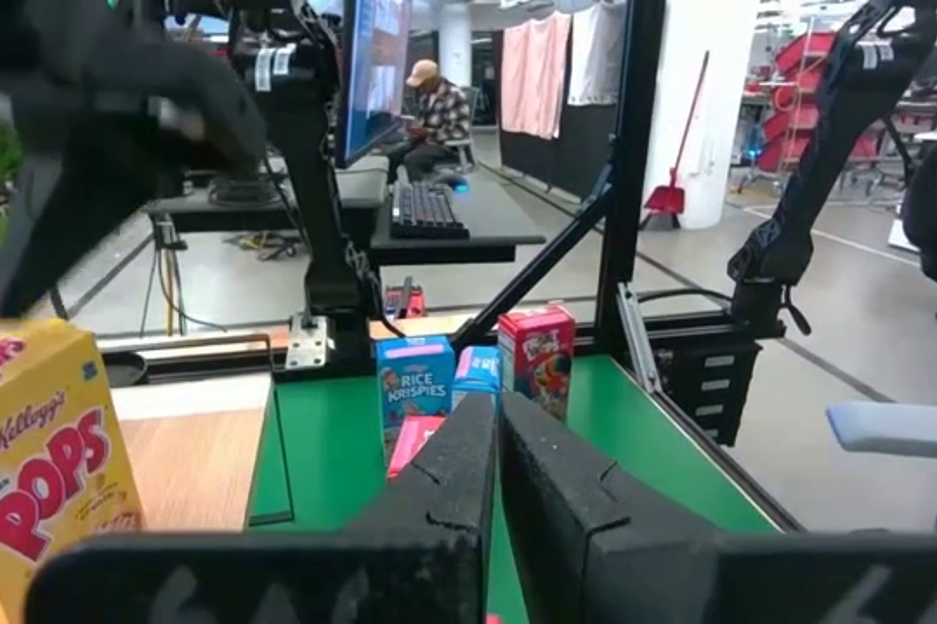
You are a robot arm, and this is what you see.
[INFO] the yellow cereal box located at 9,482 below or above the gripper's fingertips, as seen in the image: below
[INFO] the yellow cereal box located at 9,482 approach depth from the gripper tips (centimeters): 7
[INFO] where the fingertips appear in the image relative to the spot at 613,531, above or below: above
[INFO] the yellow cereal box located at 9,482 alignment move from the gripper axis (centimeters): left by 17 / down by 7
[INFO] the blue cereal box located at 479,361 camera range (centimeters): 50
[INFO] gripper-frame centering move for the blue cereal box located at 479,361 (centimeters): right by 2 / down by 15
